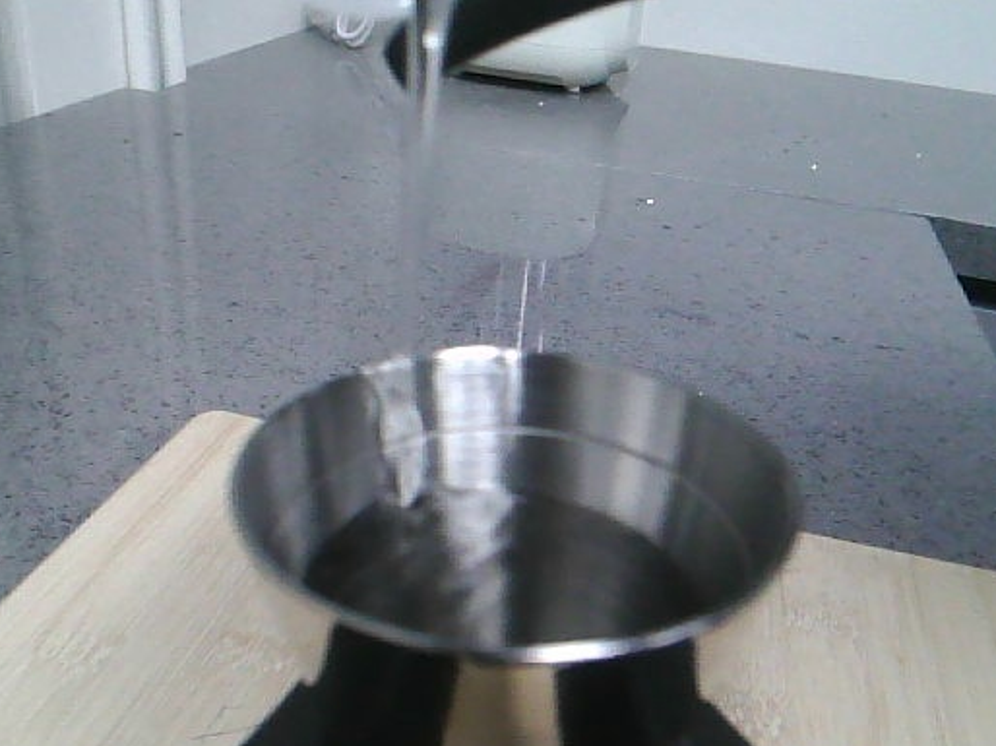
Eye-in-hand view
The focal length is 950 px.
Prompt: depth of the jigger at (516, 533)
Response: 0.107 m.

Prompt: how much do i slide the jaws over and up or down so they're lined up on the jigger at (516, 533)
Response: Right 0.003 m, up 0.022 m.

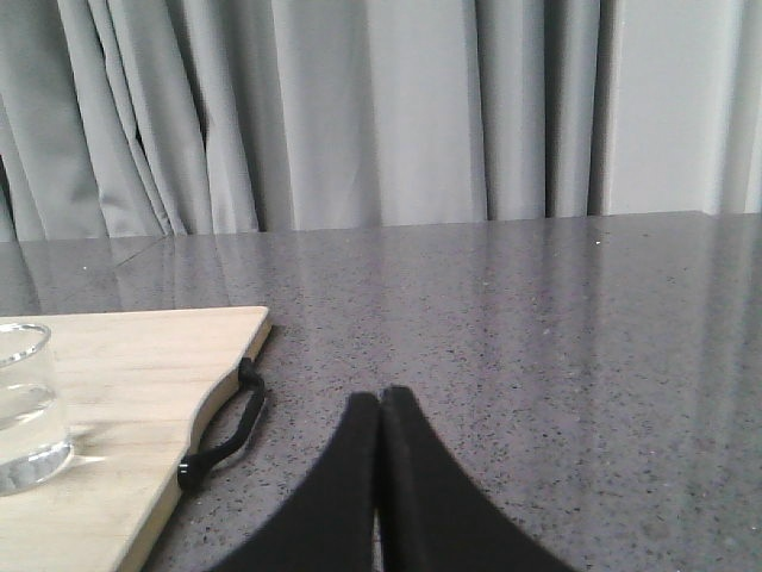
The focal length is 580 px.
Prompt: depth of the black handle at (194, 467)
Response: 0.270 m.

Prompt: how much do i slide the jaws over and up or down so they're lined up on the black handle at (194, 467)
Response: Left 0.087 m, down 0.107 m.

